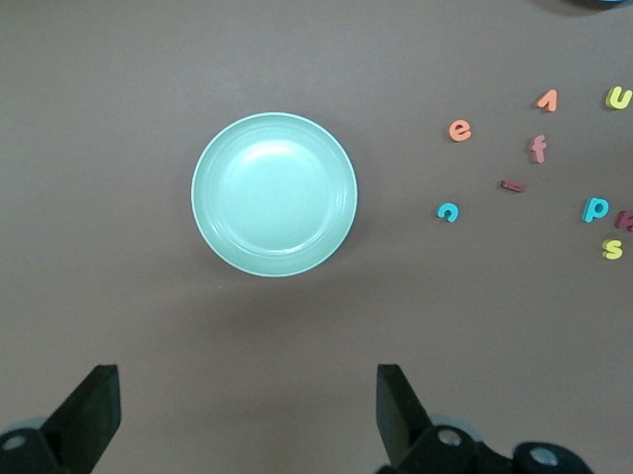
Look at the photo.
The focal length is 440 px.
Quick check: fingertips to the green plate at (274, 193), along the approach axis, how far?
37.9cm.

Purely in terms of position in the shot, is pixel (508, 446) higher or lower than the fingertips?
Lower.

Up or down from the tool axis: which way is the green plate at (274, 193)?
Up.

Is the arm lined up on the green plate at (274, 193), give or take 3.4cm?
No.

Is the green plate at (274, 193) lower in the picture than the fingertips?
No.

